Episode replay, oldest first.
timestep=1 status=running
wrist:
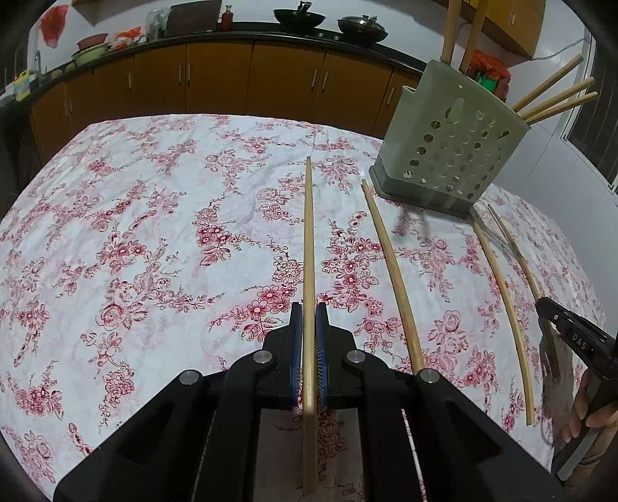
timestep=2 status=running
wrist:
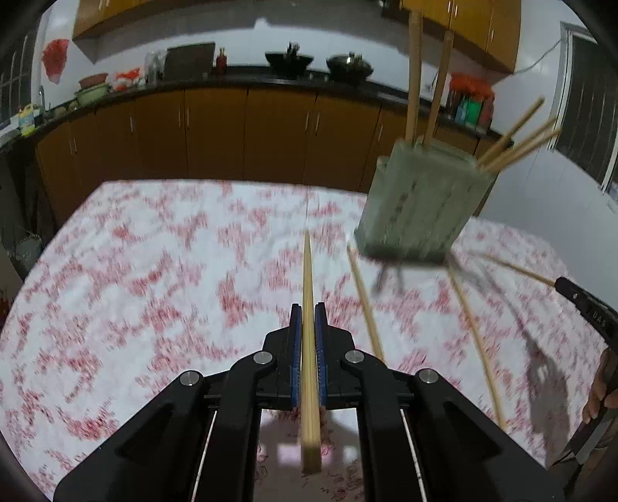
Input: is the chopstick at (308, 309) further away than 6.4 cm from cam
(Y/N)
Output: Y
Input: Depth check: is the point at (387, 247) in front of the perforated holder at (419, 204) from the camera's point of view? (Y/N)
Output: N
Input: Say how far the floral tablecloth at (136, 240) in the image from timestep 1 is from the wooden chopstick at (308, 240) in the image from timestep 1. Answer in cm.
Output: ~12.5 cm
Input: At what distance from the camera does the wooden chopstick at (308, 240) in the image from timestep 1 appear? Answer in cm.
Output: ~16.6 cm
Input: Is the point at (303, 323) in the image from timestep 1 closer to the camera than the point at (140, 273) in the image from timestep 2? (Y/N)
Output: Y
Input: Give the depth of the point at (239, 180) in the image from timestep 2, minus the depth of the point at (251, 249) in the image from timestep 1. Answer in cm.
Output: 127.0 cm
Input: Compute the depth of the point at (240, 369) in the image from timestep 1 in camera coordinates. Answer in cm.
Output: ~7.3 cm
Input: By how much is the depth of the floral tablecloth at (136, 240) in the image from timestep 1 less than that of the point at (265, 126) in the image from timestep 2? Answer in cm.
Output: 106.9 cm
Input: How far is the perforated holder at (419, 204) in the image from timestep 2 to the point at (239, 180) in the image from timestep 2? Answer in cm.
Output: ~137.1 cm
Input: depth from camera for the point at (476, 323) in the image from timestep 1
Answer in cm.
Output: ~14.8 cm
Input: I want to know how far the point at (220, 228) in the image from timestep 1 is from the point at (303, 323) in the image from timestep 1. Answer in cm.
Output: ~8.8 cm
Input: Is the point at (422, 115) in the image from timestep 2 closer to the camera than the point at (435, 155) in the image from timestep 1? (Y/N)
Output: N
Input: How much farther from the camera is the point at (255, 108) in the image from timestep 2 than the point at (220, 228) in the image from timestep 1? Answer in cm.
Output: 96.5 cm
